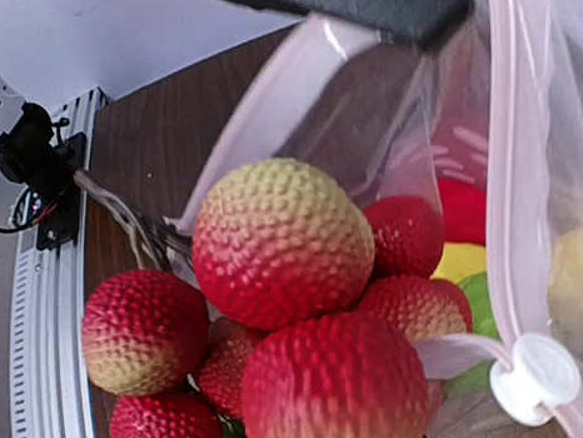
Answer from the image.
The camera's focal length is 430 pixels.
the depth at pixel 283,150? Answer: About 10.7 centimetres.
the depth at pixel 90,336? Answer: About 9.2 centimetres.
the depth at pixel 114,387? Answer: About 9.1 centimetres.
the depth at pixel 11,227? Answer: About 54.3 centimetres.
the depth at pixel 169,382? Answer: About 9.4 centimetres.
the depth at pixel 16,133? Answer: About 42.5 centimetres.
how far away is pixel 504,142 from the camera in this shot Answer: It's 6.4 centimetres away.
